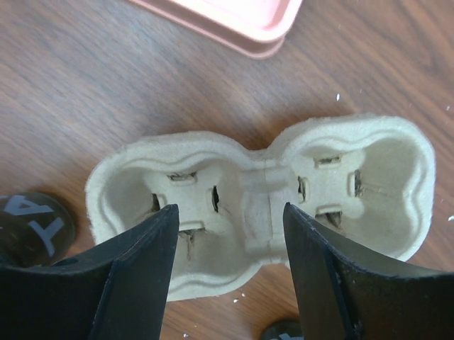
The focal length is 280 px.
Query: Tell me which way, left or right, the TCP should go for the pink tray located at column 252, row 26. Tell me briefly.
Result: Right, as far as I can tell.
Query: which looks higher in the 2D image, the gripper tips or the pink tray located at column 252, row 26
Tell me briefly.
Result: The pink tray located at column 252, row 26 is higher in the 2D image.
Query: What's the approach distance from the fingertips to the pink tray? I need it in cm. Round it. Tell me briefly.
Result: Approximately 10 centimetres.
